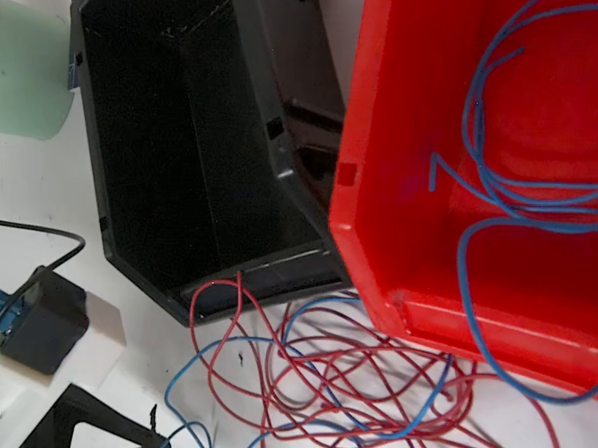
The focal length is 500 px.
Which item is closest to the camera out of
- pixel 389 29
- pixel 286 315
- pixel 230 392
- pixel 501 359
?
pixel 389 29

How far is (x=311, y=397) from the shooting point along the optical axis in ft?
0.877

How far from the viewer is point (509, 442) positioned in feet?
0.718

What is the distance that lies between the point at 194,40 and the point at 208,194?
9.3cm

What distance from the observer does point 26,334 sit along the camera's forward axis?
0.177 metres

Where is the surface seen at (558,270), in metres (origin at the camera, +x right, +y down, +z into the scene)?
(0.090, 0.016, 0.205)

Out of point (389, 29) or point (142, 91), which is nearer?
point (389, 29)

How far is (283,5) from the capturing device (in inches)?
8.96

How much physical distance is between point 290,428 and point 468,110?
16.3 cm

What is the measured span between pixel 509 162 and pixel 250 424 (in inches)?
6.74

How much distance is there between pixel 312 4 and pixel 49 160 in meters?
0.284

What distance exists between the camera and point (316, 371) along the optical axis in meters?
0.248

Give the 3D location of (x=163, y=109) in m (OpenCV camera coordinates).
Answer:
(-0.083, -0.065, 0.291)

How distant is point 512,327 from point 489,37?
109mm

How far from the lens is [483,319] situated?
18.0cm

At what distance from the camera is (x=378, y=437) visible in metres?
0.248

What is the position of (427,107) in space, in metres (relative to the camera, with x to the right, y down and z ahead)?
(0.042, -0.038, 0.192)

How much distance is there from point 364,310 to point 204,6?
185mm

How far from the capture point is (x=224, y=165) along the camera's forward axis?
297 millimetres

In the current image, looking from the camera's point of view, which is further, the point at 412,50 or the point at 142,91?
the point at 142,91

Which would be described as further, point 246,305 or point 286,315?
point 286,315

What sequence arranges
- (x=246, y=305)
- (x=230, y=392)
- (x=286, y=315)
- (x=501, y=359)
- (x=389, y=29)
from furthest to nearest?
1. (x=230, y=392)
2. (x=286, y=315)
3. (x=246, y=305)
4. (x=501, y=359)
5. (x=389, y=29)

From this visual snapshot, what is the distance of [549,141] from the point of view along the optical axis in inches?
8.26
